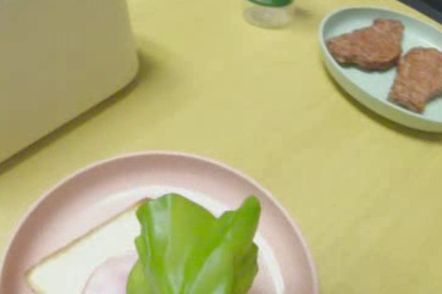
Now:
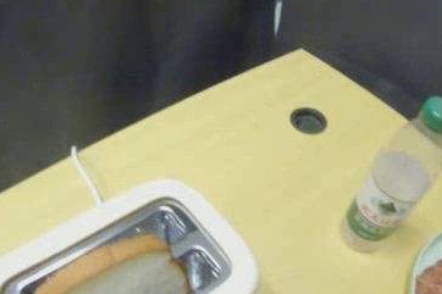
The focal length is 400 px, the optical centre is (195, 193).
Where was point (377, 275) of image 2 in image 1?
[292, 47]
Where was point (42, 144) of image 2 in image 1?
out of view
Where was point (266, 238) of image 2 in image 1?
[169, 28]
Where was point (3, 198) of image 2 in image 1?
out of view
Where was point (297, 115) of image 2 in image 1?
out of view
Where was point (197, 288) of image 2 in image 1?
out of view
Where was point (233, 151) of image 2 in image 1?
out of view
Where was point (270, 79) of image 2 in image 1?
out of view
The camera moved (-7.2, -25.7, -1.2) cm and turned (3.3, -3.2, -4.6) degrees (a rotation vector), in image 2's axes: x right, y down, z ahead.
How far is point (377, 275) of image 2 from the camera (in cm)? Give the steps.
In image 1: (292, 47)
Lens distortion: too large to triangulate
Estimated depth ≈ 41.7 cm
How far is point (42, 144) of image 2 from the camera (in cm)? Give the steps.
In image 1: out of view, so can't triangulate
Estimated depth ≈ 71.2 cm
